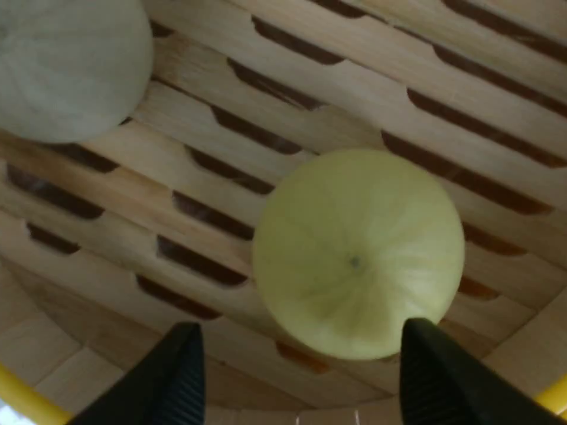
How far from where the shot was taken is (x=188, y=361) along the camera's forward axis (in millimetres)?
103

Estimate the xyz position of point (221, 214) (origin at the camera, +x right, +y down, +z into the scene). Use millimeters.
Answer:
(-20, 1, 168)

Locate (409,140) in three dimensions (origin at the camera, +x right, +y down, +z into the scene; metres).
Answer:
(0.038, -0.021, 0.161)

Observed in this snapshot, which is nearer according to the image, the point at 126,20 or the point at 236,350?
the point at 126,20

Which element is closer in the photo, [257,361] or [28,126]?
[28,126]

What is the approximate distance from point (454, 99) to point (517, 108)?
18mm

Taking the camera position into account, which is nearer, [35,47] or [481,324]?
[35,47]

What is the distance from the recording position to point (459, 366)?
9.2 cm

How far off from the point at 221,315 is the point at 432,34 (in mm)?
106

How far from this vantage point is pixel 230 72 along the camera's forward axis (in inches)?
6.42

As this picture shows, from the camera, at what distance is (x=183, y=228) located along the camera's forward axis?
6.68 inches

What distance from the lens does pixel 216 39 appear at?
0.16 meters

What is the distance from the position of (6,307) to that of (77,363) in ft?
0.09

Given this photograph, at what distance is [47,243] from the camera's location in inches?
6.79

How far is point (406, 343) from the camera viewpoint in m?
0.11

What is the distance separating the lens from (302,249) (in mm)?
133

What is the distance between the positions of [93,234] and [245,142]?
0.06 metres

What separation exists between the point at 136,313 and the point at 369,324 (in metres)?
0.08

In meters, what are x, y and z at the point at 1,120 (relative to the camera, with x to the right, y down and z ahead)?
(-0.074, -0.024, 0.141)

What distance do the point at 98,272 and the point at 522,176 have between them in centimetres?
13.4

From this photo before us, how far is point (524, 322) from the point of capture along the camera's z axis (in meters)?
0.16
